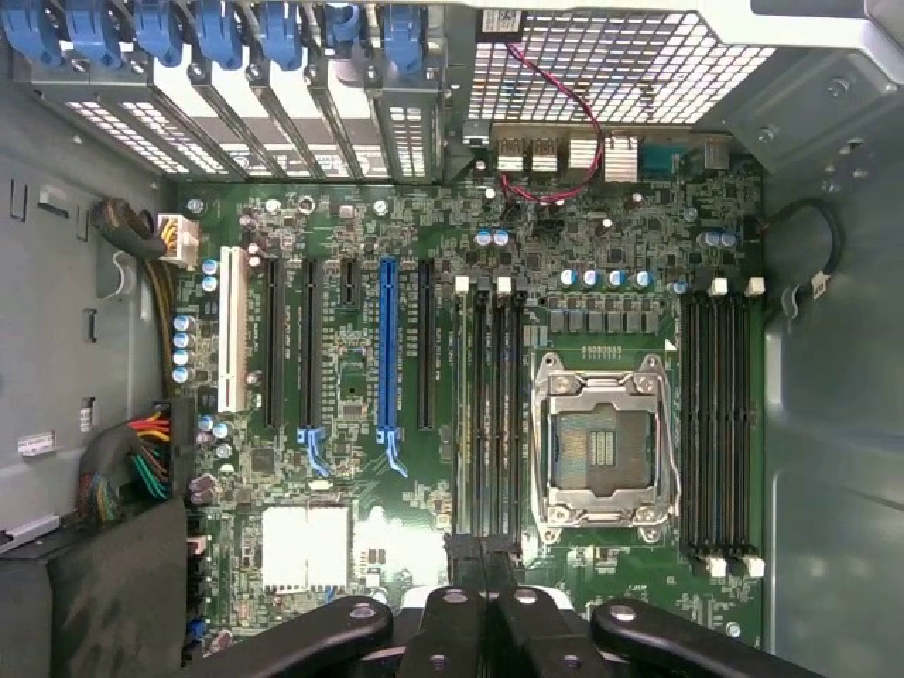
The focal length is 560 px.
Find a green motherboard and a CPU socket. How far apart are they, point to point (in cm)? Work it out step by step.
Green motherboard: at (353, 514), depth ≈ 29.9 cm
CPU socket: at (603, 472), depth ≈ 30.0 cm
Offset across the image ≈ 13.7 cm
Depth offset = 30.0 - 29.9 = 0.1 cm
Total distance = √(offset across the image² + depth offset²) = √(13.7² + 0.1²) = 13.7 cm
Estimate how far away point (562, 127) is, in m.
0.274
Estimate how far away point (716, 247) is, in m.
0.308
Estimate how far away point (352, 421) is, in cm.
30.0
